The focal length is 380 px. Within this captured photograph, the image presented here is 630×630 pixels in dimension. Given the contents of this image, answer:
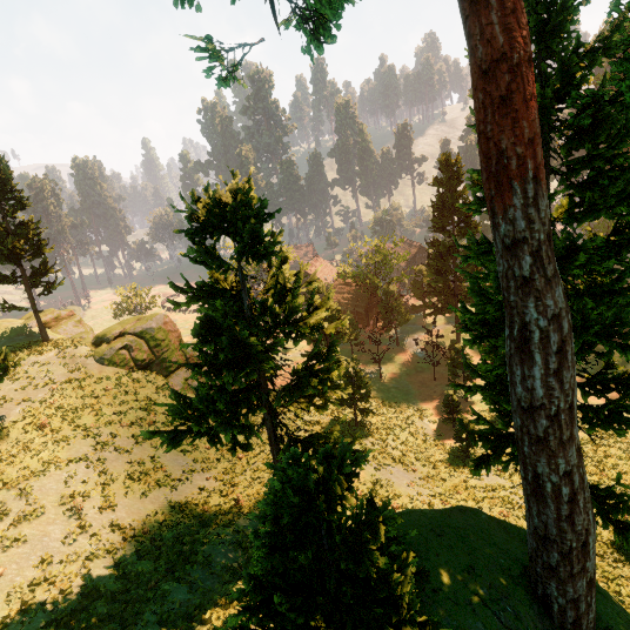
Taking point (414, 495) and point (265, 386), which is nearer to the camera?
point (265, 386)

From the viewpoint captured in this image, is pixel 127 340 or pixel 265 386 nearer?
pixel 265 386

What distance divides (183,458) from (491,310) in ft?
70.4

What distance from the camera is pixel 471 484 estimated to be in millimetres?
24252

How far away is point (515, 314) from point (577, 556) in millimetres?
5980

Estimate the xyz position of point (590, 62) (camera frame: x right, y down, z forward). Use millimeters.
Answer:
(8720, -7988, 11466)

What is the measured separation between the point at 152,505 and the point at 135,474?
2235mm

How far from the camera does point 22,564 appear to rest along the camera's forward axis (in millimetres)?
15902

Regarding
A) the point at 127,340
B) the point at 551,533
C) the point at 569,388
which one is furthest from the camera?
the point at 127,340

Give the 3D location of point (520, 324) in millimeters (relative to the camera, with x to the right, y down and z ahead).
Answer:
(4407, 199, 8069)

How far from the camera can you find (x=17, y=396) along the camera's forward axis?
2471 centimetres

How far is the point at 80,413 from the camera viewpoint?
79.4 feet

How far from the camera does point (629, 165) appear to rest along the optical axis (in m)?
12.1

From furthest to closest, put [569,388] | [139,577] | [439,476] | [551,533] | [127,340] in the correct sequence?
[127,340] > [439,476] > [139,577] > [551,533] > [569,388]

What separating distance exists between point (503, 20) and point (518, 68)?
3.11ft

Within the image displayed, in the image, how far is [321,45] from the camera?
14.4 metres

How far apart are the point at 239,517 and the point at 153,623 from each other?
654 cm

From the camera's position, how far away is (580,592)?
9.33 m

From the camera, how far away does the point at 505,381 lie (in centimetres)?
1722

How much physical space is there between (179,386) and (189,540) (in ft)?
49.2

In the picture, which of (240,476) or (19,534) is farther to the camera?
(240,476)

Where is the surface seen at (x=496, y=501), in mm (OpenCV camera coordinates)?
(10371, 10581, 21945)

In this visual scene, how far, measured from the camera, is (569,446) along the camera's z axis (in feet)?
27.3
